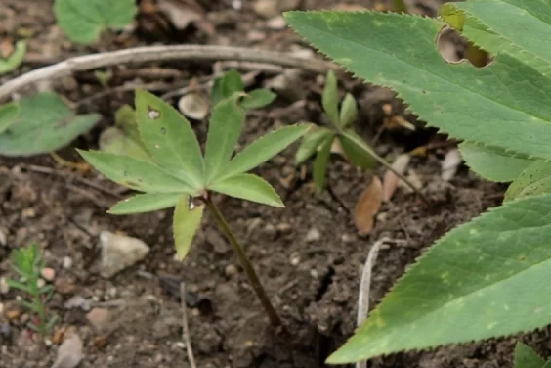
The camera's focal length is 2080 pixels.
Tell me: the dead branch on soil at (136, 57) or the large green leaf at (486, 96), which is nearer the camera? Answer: The large green leaf.
